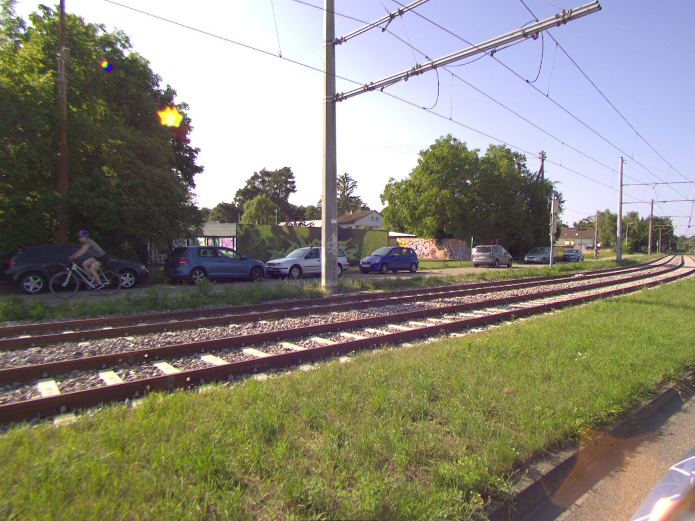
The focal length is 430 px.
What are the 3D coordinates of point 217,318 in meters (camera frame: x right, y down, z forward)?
(-2.52, 1.09, 8.35)

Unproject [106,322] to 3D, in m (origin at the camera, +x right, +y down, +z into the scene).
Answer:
(-4.73, 1.17, 8.37)

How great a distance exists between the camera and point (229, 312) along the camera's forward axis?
395 inches

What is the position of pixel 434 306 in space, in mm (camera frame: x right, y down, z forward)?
(2264, 1158, 11350)

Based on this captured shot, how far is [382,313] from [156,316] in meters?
4.90

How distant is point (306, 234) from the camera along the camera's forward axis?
32.2 m

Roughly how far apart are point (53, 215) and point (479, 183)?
42755mm

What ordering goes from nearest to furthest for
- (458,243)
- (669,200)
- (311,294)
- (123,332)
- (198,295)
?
1. (123,332)
2. (198,295)
3. (311,294)
4. (669,200)
5. (458,243)

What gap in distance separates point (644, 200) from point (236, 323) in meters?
45.2

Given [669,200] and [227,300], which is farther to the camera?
[669,200]

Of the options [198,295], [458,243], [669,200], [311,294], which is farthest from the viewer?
[458,243]

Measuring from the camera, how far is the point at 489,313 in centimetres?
1038

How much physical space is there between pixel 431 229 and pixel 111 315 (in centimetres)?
4645

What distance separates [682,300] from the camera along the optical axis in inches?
419

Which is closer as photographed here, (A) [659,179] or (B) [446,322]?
(B) [446,322]

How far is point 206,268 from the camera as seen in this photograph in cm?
1613

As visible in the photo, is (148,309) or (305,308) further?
(305,308)

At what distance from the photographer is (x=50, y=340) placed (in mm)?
6540

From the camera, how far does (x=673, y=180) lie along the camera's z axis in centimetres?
3996

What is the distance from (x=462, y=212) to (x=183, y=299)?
128ft

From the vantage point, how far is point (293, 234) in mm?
31354

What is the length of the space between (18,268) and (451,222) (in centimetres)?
3989

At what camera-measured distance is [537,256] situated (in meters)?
40.7
